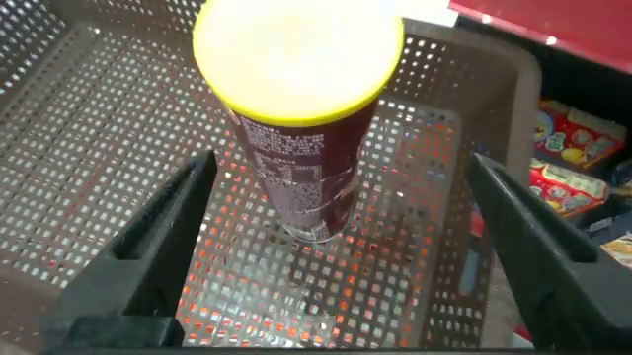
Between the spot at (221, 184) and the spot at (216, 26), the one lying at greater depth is the spot at (221, 184).
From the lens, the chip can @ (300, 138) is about 11.2cm away.
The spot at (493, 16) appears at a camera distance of 26.3cm.
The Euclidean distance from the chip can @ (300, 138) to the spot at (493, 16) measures 24.6cm.
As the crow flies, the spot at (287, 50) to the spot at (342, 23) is 2.2cm.
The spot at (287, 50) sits 10.9cm from the camera.
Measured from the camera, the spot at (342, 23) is 11.2cm away.
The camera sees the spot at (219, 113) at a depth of 35.5cm.
